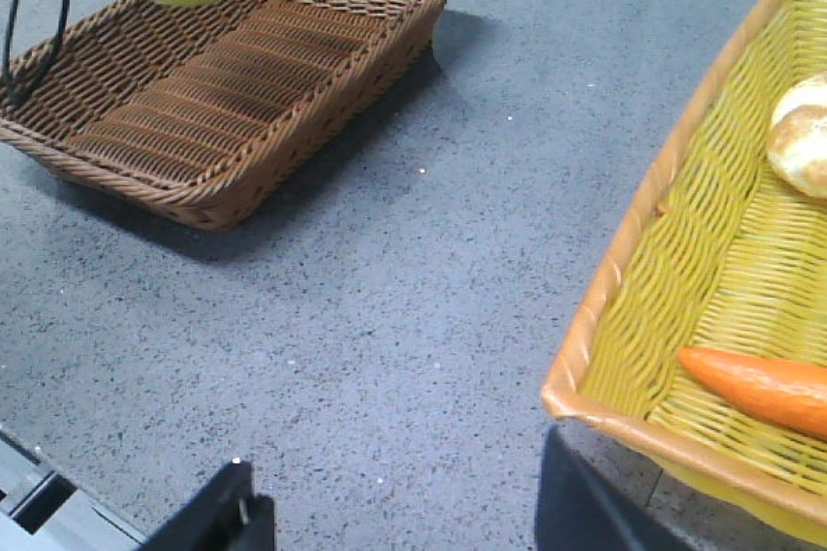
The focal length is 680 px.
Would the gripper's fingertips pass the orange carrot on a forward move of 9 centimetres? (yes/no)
No
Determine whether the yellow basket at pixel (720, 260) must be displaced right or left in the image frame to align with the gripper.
left
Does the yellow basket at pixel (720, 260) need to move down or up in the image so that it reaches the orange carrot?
down
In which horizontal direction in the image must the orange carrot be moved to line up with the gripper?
left
